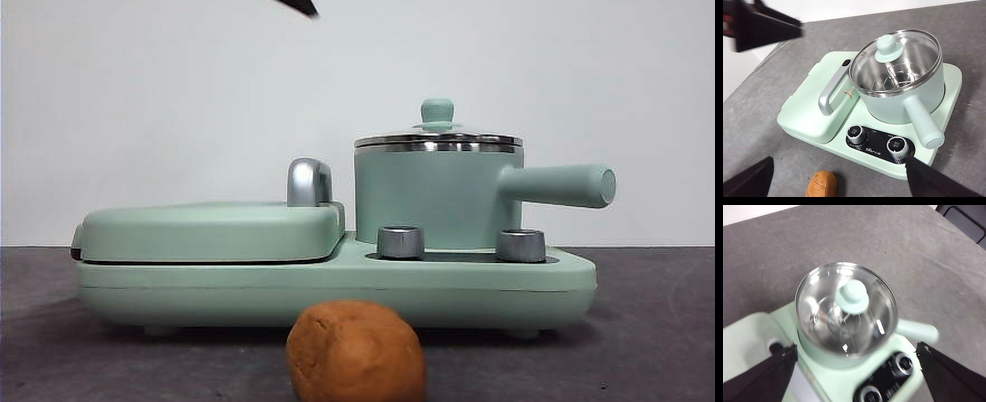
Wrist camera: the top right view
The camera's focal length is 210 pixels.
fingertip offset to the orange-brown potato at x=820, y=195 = Left 4cm; down 20cm; forward 19cm
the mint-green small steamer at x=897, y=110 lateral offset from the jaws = Right 10cm
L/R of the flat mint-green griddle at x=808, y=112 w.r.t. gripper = Left
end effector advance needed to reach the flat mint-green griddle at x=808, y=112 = 33cm
